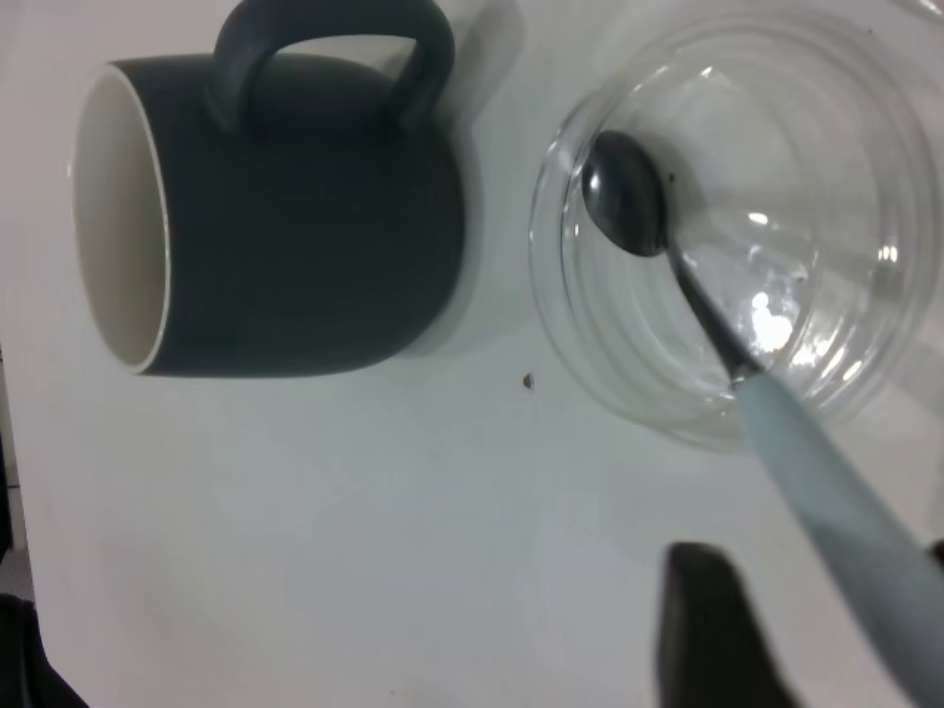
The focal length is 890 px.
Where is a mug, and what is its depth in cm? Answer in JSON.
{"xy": [267, 199], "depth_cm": 21.5}
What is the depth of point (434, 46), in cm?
21.8
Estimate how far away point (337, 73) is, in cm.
24.1
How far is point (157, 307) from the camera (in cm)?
25.7
